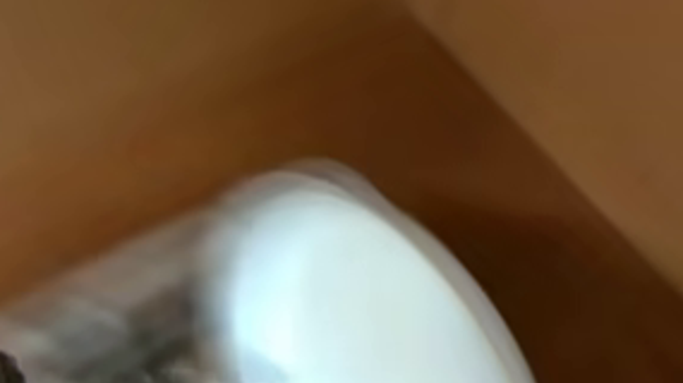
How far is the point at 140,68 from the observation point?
49.9cm

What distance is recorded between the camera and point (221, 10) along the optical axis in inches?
20.08

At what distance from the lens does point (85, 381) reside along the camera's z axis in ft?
1.27

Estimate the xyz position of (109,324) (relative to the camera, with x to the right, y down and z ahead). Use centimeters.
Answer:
(-11.0, 6.2, 38.9)

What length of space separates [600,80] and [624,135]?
0.04m

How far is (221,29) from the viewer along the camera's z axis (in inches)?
20.34

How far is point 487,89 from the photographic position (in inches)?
21.49

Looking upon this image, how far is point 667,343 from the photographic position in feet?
1.46

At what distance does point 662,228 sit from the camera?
45.6 centimetres

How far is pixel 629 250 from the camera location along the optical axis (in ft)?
1.57

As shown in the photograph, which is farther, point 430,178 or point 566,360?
point 430,178

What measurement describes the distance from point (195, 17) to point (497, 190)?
22.4 cm

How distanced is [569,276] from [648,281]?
0.05m

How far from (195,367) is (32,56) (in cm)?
20.2

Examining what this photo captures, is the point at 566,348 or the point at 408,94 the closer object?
the point at 566,348

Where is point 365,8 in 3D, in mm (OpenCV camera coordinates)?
(19, -136, 567)
